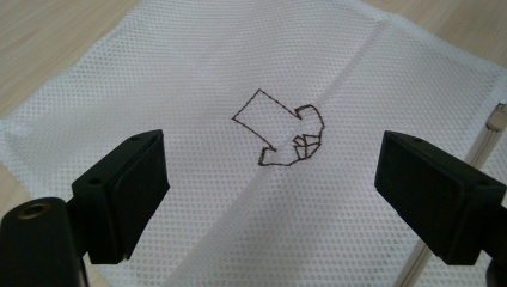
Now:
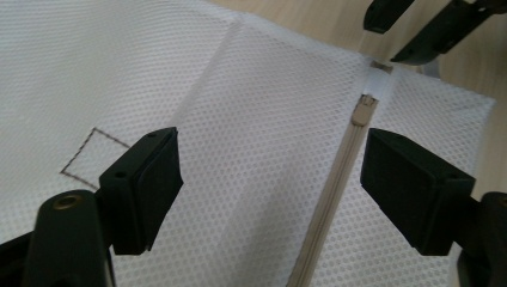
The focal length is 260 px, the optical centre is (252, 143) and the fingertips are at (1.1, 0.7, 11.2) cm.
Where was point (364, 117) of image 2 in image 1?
[500, 122]
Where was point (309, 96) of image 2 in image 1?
[447, 95]
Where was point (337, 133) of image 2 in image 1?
[472, 132]
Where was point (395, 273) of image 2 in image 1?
out of view
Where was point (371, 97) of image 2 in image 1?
out of view
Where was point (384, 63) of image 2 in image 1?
out of view
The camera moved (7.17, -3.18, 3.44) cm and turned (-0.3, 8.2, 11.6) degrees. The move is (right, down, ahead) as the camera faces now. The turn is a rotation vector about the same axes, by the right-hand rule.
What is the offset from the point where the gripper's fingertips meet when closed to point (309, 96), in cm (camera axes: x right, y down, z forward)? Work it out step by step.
Same point in image 1: (447, 95)
Lens distortion: small
Without the rotation = (447, 95) rotated by (0.3, -8.2, -11.6) degrees = (382, 66)
Parallax in x = 382 - 309 = 73 px
Pixels from centre = 382 - 252 = 130 px
Depth = (focal length × move right - pixels from centre × move ahead) / parallax = (260 × 7.17 - 130 × 3.44) / 73 = (1864.2 - 447.2) / 73 = 1417 / 73 = 19.4 cm
Right of the camera = (x - centre x) × depth / focal length = (309 - 252) × 19.4 / 260 = 4.3 cm
Down from the camera = (y - centre y) × depth / focal length = (96 - 143) × 19.4 / 260 = -3.5 cm
From the fingertips = (right, down, depth) - fingertips = (4.3, -3.5, 19.4) - (1.1, 0.7, 11.2) = (3.2, -4.2, 8.2) cm
Would the fingertips close on that exact spot? no
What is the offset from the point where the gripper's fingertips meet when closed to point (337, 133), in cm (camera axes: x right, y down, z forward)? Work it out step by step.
Same point in image 1: (472, 132)
Lens distortion: small
Without the rotation = (472, 132) rotated by (0.3, -8.2, -11.6) degrees = (409, 96)
Parallax in x = 409 - 337 = 72 px
Pixels from centre = 409 - 252 = 157 px
Depth = (focal length × move right - pixels from centre × move ahead) / parallax = (260 × 7.17 - 157 × 3.44) / 72 = (1864.2 - 540.08) / 72 = 1324.12 / 72 = 18.4 cm
Right of the camera = (x - centre x) × depth / focal length = (337 - 252) × 18.4 / 260 = 6.0 cm
Down from the camera = (y - centre y) × depth / focal length = (133 - 143) × 18.4 / 260 = -0.7 cm
From the fingertips = (right, down, depth) - fingertips = (6.0, -0.7, 18.4) - (1.1, 0.7, 11.2) = (4.9, -1.4, 7.2) cm
Would the fingertips close on that exact spot? no
